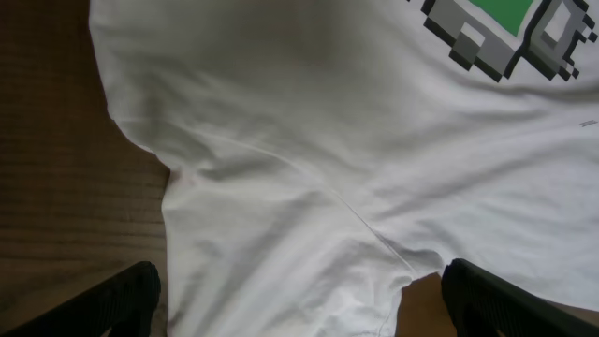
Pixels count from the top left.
Question: Which way and how far, horizontally and vertically, to line the fingers up with the creased T-shirt at column 369, row 129?
Answer: right: 4.3 centimetres, then up: 0.9 centimetres

Question: Ignoring left-right and up-down, how far ahead of the fingers along the approach axis is the creased T-shirt at column 369, row 129?
Answer: about 11.4 centimetres

